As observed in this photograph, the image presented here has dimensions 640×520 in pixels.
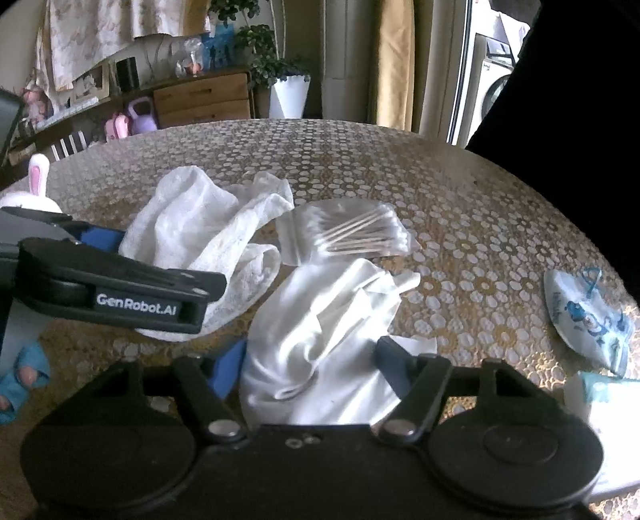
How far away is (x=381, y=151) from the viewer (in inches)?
14.80

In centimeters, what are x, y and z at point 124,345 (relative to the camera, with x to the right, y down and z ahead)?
(-12.6, 4.8, 16.4)

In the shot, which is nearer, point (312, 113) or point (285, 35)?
point (285, 35)

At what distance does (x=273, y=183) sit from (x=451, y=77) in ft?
4.426

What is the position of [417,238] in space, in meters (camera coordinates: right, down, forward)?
(0.088, -0.029, 0.242)

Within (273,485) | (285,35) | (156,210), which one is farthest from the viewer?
(285,35)

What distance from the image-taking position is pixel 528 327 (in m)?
0.173

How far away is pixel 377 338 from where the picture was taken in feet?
0.474

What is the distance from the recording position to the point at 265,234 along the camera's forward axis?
24.4cm

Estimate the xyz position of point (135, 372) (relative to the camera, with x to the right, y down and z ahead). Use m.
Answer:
(-0.053, 0.030, 0.073)

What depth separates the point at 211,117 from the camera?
1373 millimetres

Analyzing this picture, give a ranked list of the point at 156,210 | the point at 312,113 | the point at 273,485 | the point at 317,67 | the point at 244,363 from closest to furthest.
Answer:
the point at 273,485 < the point at 244,363 < the point at 156,210 < the point at 317,67 < the point at 312,113

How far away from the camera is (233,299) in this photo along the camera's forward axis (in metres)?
0.183

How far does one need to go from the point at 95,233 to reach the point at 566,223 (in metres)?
0.494

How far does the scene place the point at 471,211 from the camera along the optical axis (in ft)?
0.908

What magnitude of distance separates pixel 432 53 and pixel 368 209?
1351 millimetres

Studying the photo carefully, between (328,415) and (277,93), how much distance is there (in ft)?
5.205

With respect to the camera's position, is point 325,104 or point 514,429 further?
point 325,104

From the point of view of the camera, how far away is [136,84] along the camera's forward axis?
4.270ft

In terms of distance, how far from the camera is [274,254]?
204 mm

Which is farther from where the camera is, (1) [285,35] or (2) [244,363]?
(1) [285,35]

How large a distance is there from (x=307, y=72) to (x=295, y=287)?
1.612 m

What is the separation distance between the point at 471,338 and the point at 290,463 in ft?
0.538
